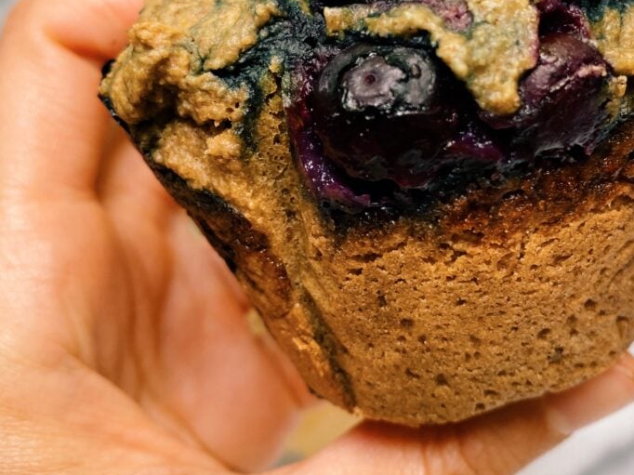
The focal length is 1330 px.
how far away is the blueberry muffin near (x=434, y=137) from the camera in this shot
a: 161 millimeters
b: 79 millimeters
Answer: a: 161 millimeters
Estimate depth: pixel (x=153, y=102).
a: 280 millimeters
b: 119 millimeters
c: 182 millimeters
Answer: c: 182 millimeters
In this picture, how far from the camera is the blueberry near (x=386, y=112)?
a: 52 millimeters
b: 158 millimeters
c: 91 millimeters
d: 274 millimeters
Answer: b: 158 millimeters
Camera-to-muffin top near (x=429, y=37) range?
a: 162 millimeters
b: 1513 millimeters
c: 341 millimeters
d: 719 millimeters
Answer: a: 162 millimeters
